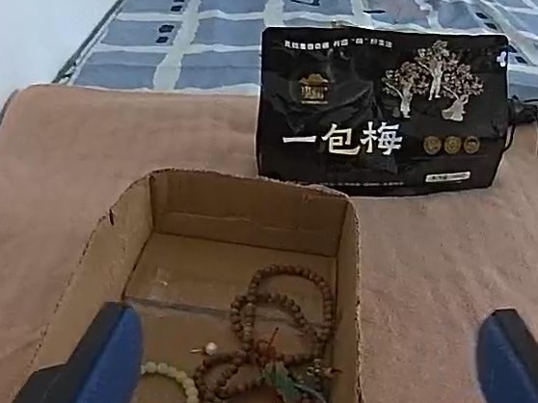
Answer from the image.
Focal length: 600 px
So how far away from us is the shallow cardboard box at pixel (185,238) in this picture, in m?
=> 0.474
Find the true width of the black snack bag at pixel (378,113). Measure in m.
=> 0.152
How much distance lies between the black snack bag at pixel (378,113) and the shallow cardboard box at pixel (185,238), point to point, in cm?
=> 20.6
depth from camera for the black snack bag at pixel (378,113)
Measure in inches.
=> 21.2
